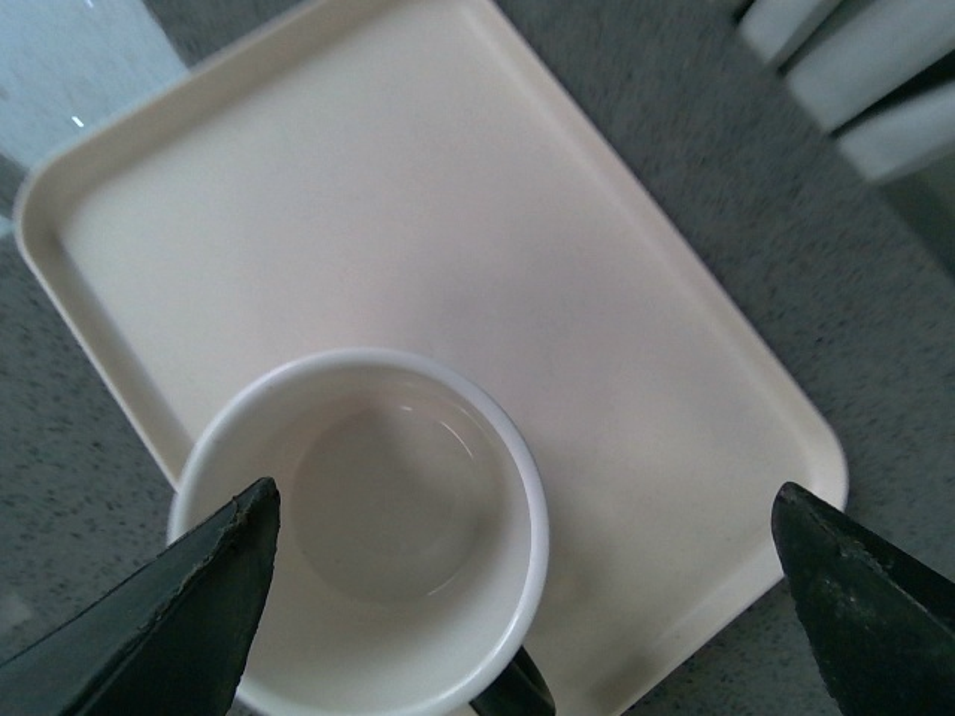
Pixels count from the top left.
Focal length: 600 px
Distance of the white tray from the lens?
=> Approximately 10.1 inches.
